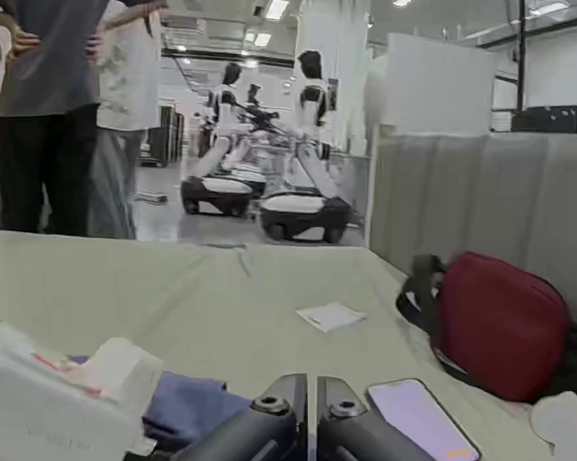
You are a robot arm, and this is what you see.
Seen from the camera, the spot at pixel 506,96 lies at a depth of 6.33 m.
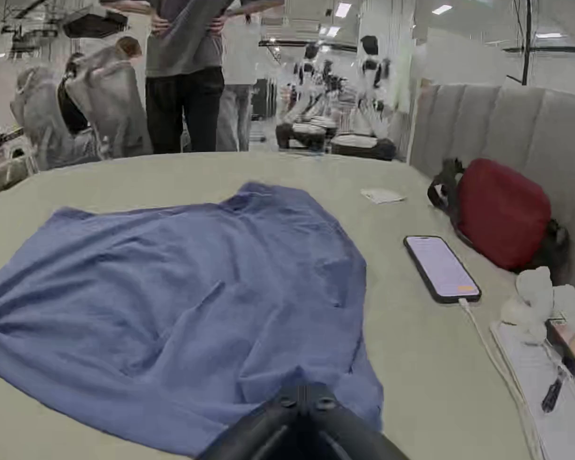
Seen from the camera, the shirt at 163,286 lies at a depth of 0.30 m.
